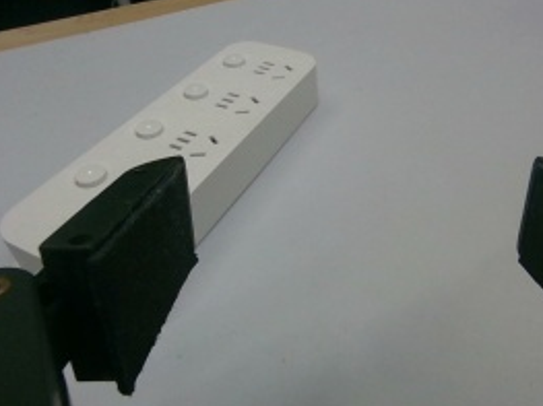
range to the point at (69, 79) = 36.5 centimeters.
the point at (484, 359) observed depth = 17.1 centimeters.
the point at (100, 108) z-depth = 33.0 centimeters.
